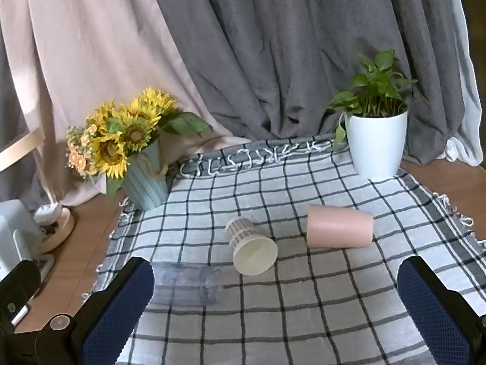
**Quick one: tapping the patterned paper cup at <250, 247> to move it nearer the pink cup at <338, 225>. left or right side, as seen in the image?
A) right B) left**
B)

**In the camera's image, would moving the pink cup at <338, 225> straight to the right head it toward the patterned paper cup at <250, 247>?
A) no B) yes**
A)

